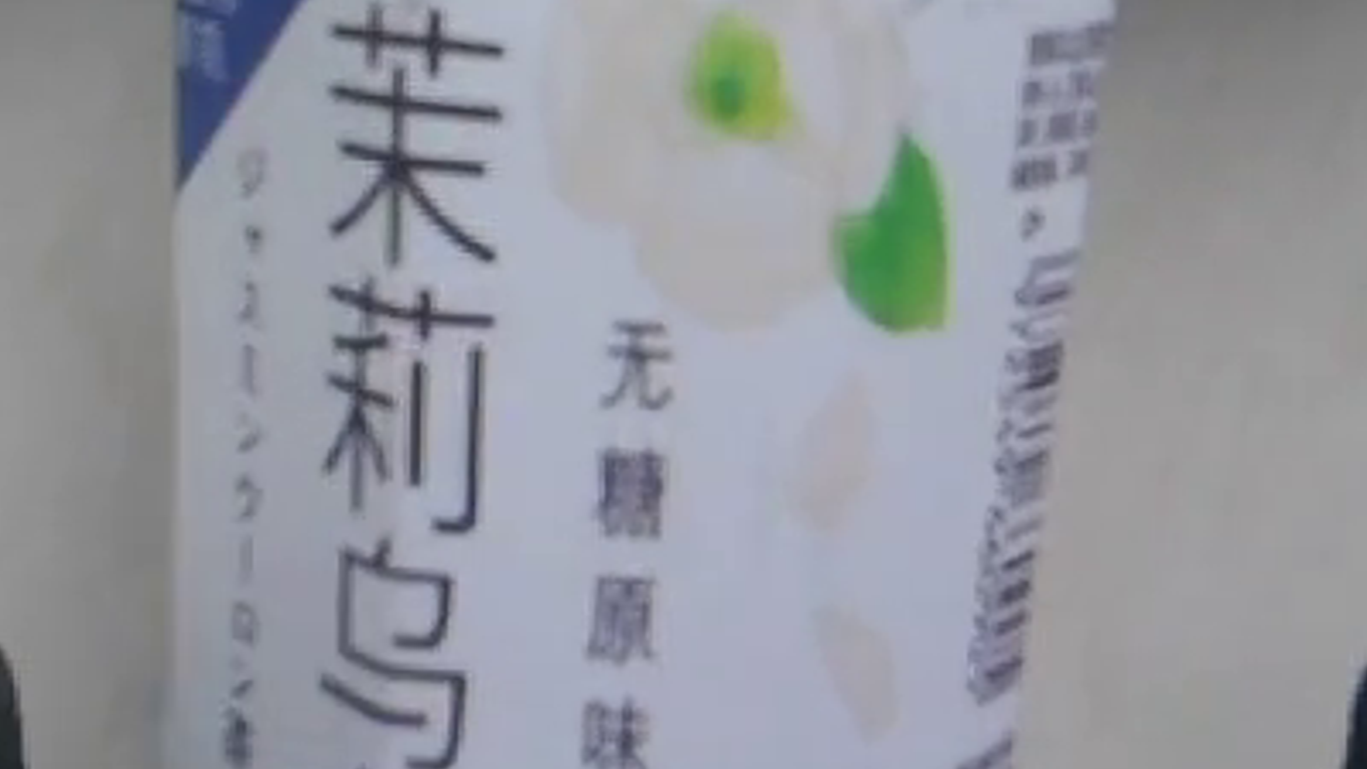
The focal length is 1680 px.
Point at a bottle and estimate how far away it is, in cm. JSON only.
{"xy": [640, 49], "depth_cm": 9.1}
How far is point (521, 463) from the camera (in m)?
0.097
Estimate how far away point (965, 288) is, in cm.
10.2
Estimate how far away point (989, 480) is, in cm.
10.7
